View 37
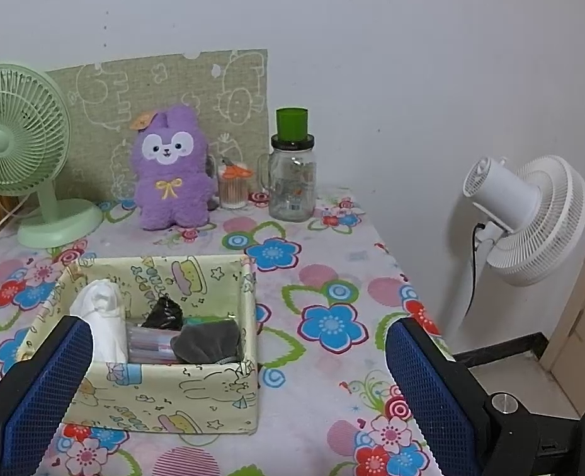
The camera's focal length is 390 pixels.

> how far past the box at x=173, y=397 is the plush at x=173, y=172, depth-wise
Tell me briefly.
Approximately 33.6 cm.
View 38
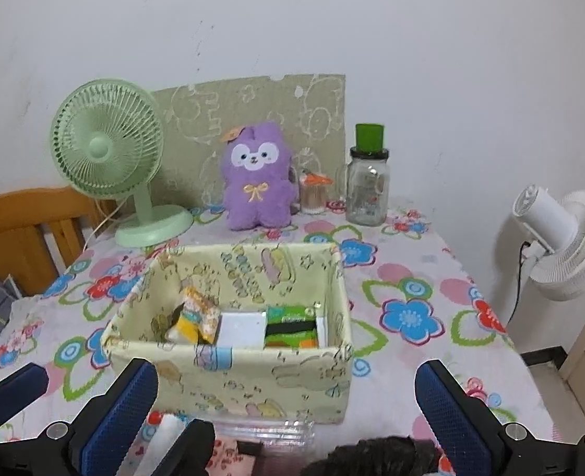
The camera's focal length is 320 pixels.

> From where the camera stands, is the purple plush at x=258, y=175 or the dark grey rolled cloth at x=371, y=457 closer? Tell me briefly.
Going with the dark grey rolled cloth.
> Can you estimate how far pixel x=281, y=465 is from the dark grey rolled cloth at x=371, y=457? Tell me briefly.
~7.8 cm
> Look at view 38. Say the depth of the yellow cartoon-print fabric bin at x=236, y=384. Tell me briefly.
21.5 cm, roughly.
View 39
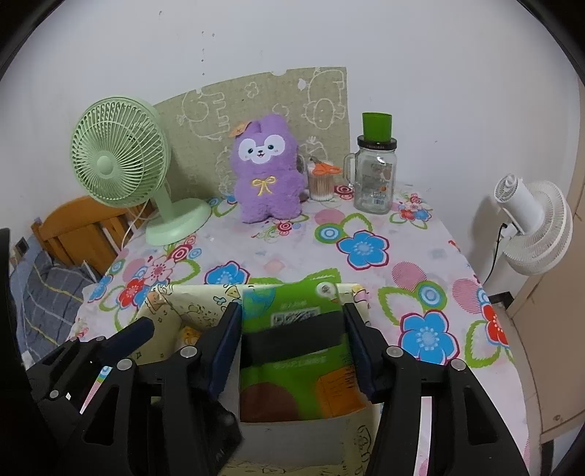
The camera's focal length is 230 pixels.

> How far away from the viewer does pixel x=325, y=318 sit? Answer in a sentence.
That's 9.8 cm.
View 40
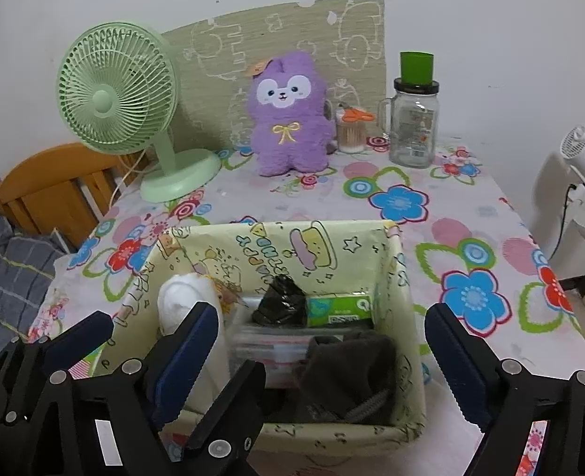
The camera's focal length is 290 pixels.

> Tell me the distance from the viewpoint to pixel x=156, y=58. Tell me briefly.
Looks like 30.0 cm.
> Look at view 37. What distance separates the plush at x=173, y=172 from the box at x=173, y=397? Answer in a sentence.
My estimate is 42.1 cm.
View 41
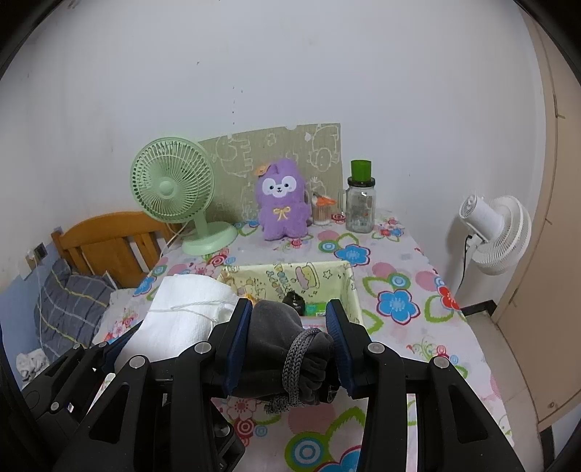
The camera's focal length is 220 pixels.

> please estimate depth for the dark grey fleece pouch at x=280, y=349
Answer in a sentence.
It's roughly 9.3 cm from the lens.
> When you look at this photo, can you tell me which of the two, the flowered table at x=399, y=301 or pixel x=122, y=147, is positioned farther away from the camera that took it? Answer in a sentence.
Pixel x=122, y=147 is more distant.
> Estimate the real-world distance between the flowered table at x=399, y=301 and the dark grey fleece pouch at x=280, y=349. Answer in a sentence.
The distance is about 33.1 cm.
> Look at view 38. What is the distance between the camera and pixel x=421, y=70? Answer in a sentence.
I'd say 57.9 cm.
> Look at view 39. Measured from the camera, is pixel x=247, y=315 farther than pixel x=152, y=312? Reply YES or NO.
NO.
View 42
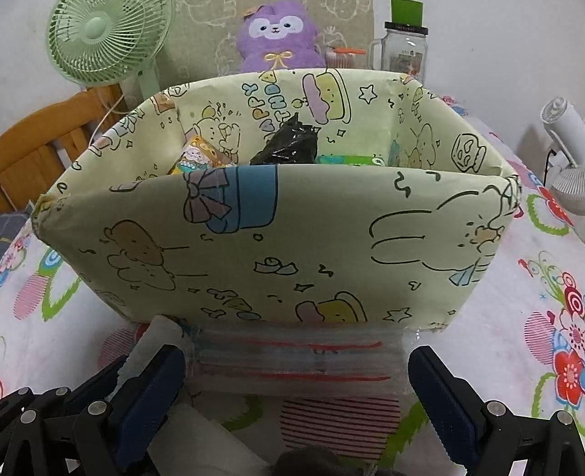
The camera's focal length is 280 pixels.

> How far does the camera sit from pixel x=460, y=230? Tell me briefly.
Looks like 7.8 cm.
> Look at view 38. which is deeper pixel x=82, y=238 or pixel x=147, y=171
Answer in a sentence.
Pixel x=82, y=238 is the farther one.
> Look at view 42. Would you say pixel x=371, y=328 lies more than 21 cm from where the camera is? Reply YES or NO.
NO.
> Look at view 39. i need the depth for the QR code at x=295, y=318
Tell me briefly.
Around 9.9 cm.
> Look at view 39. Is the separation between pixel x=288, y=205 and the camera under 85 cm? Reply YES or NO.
YES.
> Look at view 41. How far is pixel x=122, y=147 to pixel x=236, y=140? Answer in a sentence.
I'd say 43.5 cm.
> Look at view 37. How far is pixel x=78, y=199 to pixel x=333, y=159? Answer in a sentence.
It comes to 51.8 cm.
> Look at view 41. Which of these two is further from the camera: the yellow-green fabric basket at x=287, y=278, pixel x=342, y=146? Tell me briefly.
pixel x=342, y=146
